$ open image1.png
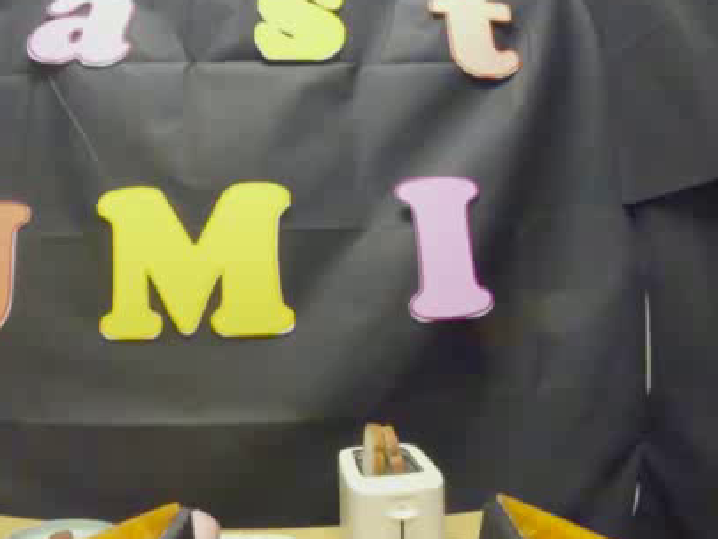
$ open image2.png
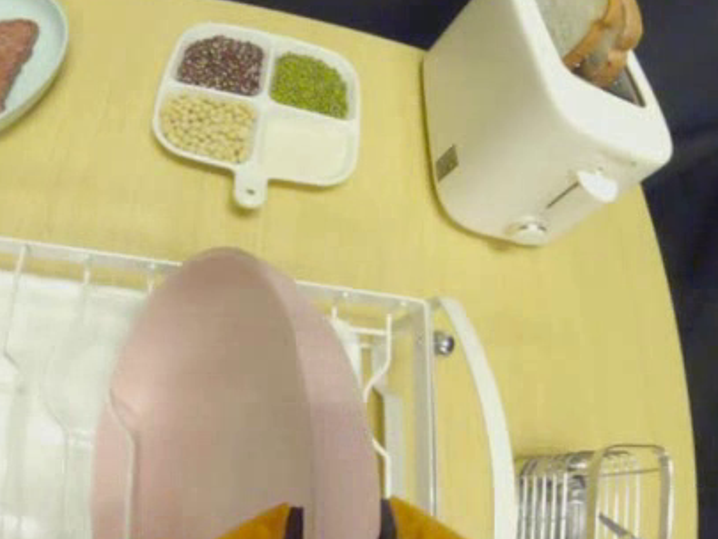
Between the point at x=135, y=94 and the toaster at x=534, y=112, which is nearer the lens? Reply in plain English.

Measured from the camera, the closer of the toaster at x=534, y=112 and the point at x=135, y=94 is the toaster at x=534, y=112.

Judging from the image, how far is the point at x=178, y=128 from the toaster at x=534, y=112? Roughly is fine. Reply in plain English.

distance from the point at x=178, y=128 to the toaster at x=534, y=112 is roughly 260 millimeters

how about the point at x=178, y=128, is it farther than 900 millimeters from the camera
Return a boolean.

False

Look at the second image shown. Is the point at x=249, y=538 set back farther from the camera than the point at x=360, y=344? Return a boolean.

False

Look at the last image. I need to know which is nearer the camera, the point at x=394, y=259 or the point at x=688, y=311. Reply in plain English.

In the comparison between the point at x=394, y=259 and the point at x=688, y=311, the closer to the camera is the point at x=394, y=259.

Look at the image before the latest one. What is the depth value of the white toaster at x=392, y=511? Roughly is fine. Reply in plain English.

The white toaster at x=392, y=511 is at a depth of 624 millimeters.

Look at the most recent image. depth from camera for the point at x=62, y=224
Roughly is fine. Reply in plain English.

Looking through the camera, the point at x=62, y=224 is about 344 millimeters away.

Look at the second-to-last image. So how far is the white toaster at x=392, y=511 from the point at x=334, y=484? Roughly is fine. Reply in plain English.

The actual distance between the white toaster at x=392, y=511 and the point at x=334, y=484 is close to 361 millimeters.

